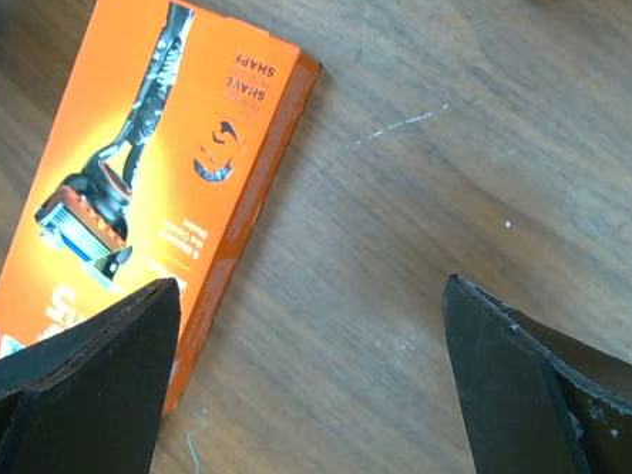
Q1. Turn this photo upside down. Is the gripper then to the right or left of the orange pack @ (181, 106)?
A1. left

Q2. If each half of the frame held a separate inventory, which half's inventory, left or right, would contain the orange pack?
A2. left

